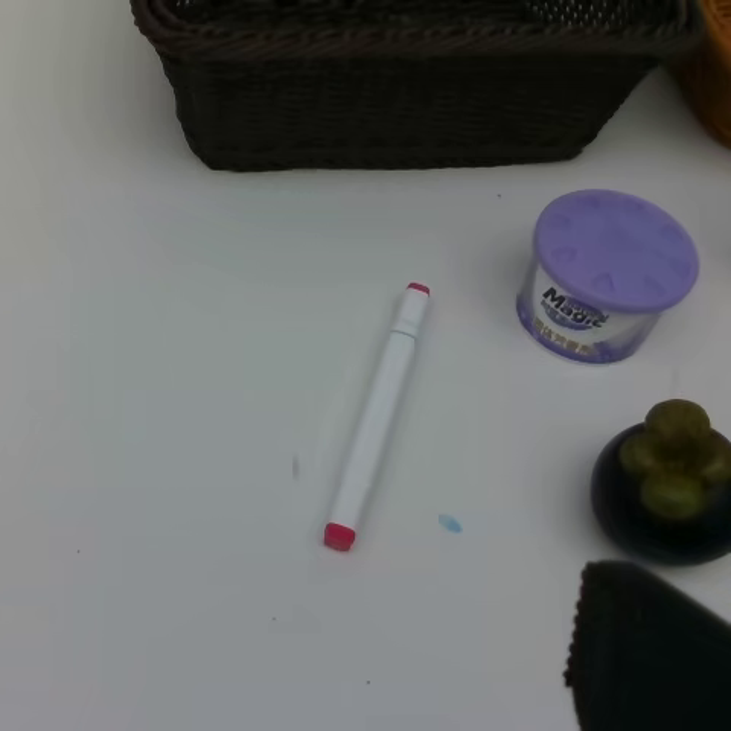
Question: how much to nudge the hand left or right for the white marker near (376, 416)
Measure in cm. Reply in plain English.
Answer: 7.3 cm right to line up with the white marker near (376, 416).

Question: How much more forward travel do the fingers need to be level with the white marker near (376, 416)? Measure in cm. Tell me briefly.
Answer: Estimated 38.9 cm.

